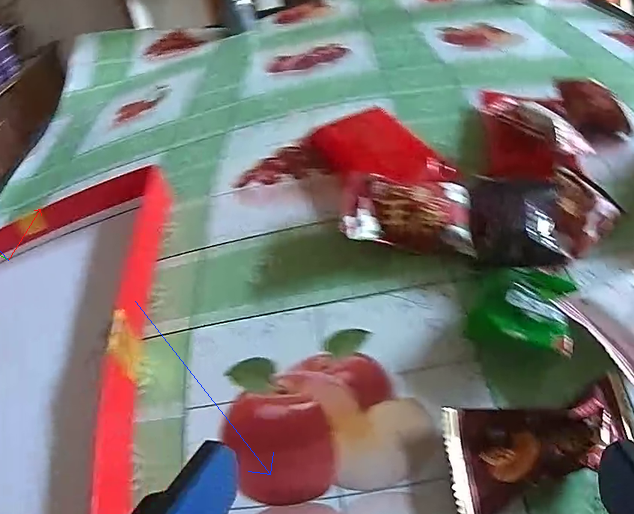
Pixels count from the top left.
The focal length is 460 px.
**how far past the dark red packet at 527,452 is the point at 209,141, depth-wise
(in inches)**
Roughly 9.1 in

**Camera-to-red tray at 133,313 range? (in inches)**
Roughly 9.0 in

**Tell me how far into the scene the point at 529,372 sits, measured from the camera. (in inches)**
Roughly 6.8 in

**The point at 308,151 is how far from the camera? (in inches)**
Roughly 12.6 in

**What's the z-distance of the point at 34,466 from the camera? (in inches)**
Roughly 7.5 in

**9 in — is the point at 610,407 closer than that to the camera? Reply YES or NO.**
YES

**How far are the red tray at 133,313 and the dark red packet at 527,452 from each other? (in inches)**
Roughly 7.7 in

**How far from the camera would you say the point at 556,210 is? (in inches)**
Roughly 8.5 in

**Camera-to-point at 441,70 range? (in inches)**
Roughly 15.2 in

